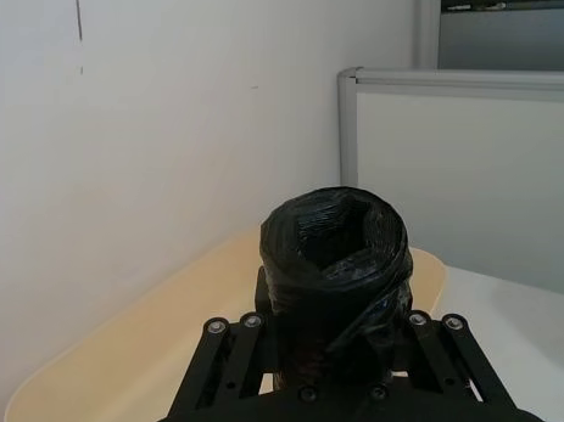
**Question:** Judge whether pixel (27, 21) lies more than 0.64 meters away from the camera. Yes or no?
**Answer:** No

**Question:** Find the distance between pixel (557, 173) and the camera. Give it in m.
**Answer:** Pixel (557, 173) sits about 0.63 meters away.

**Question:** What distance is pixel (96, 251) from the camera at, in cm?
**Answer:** Close to 48 centimeters.

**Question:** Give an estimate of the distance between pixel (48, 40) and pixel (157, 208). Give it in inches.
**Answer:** I'd say 8 inches.

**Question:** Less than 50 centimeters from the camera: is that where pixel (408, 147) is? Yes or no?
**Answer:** No

